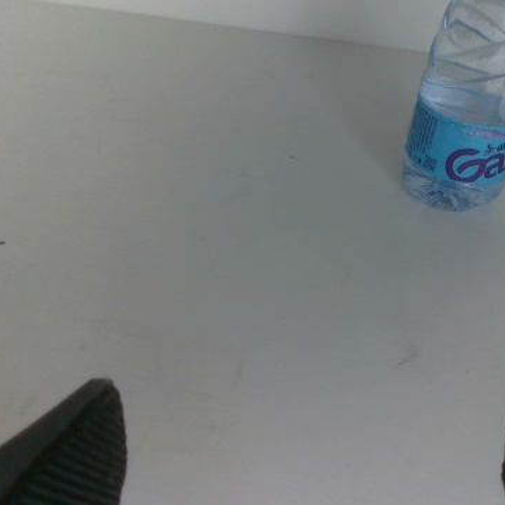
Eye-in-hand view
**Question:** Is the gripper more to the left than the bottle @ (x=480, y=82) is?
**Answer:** yes

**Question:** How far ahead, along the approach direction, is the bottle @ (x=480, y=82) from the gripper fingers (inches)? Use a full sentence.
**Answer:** Along the gripper's pointing direction, the bottle @ (x=480, y=82) lies ahead of the fingertips by 10.2 inches.

